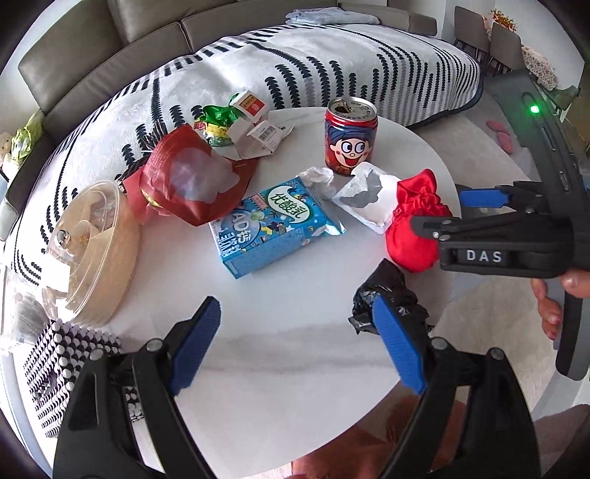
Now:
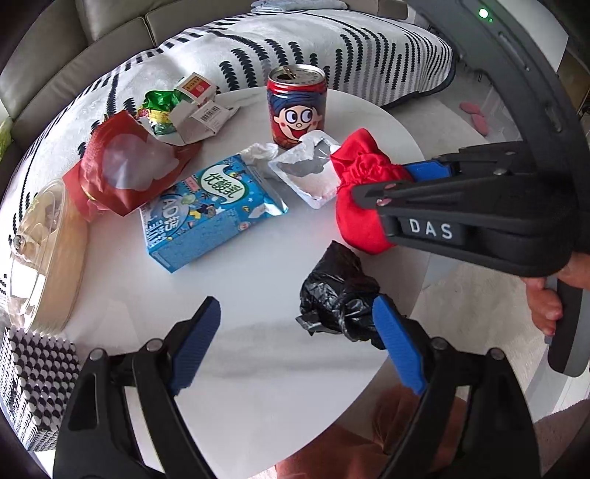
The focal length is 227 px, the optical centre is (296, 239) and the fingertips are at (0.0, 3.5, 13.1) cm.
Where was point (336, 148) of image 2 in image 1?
[387, 178]
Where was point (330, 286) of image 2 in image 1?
[381, 294]
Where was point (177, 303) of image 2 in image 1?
[239, 307]
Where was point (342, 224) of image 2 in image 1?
[397, 248]
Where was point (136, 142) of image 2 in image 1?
[202, 156]
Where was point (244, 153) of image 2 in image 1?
[303, 175]
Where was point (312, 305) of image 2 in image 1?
[363, 309]
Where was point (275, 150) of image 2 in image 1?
[331, 175]
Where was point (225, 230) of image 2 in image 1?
[290, 245]
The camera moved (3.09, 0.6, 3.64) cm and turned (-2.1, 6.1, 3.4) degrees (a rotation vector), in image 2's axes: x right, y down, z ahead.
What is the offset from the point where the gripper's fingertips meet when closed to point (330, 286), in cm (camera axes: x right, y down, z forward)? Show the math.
Match in image 1: (381, 294)
Lens distortion: too large to triangulate
Estimated depth ≈ 15.5 cm
Right of the camera = (x - centre x) · depth / focal length = (330 - 296) · 15.5 / 227 = 2.3 cm
Down from the camera = (y - centre y) · depth / focal length = (286 - 239) · 15.5 / 227 = 3.2 cm
From the fingertips = (right, down, depth) - fingertips = (2.3, 3.2, 15.5) - (0.0, 3.5, 13.1) = (2.3, -0.3, 2.4) cm
Is that point where the fingertips would close? no
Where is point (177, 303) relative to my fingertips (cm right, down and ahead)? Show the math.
Match in image 1: (239, 307)
Lens distortion: too large to triangulate
Estimated depth ≈ 18.2 cm
Right of the camera ≈ -11.0 cm
Down from the camera ≈ 5.9 cm
From the fingertips = (right, down, depth) - fingertips = (-11.0, 5.9, 18.2) - (0.0, 3.5, 13.1) = (-11.0, 2.4, 5.1) cm
Is that point where the fingertips would close? no
